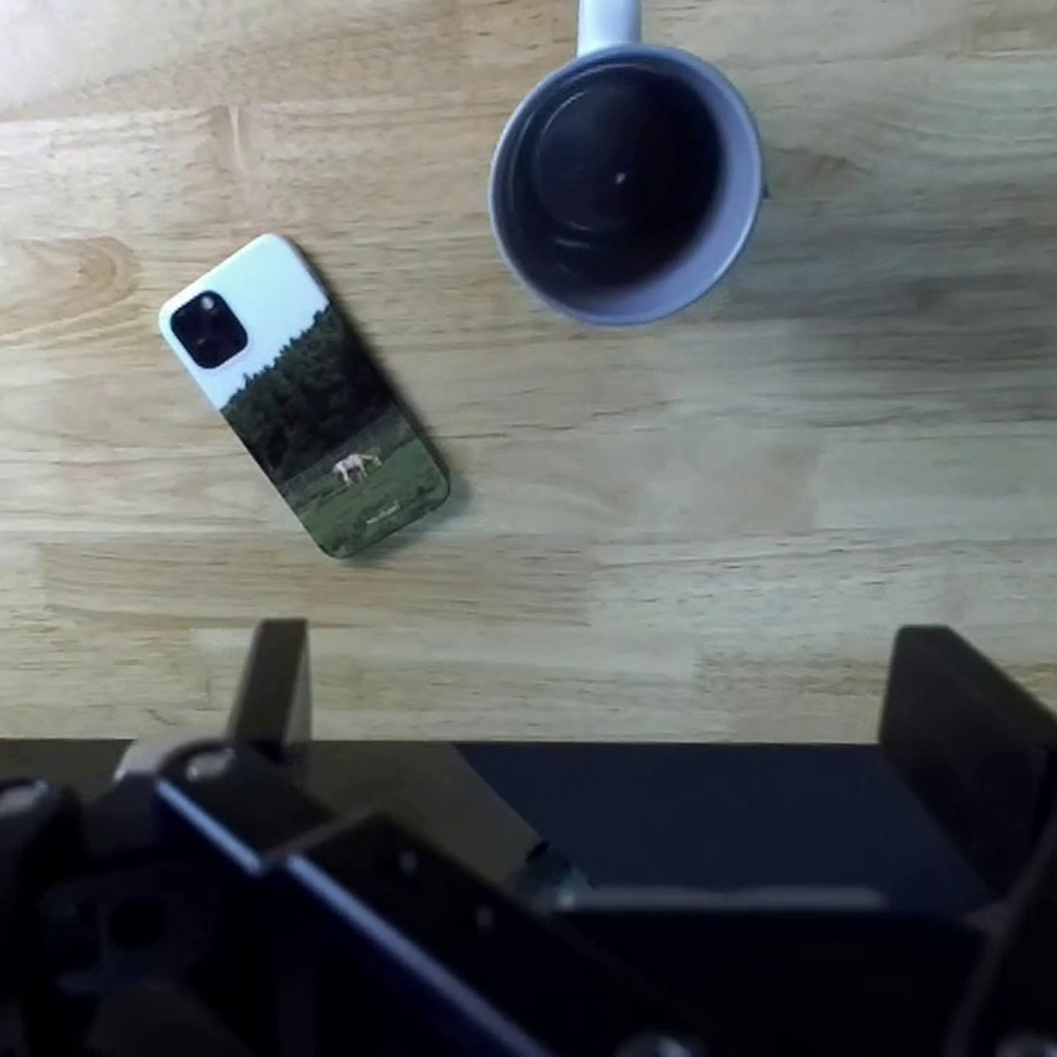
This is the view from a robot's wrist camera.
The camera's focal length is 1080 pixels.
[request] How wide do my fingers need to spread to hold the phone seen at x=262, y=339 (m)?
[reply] 0.074 meters
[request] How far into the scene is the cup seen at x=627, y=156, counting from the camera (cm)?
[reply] 44.0 centimeters
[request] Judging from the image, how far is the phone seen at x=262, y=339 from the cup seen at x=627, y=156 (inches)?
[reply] 6.9 inches
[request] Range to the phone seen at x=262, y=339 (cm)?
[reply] 49.0 centimeters
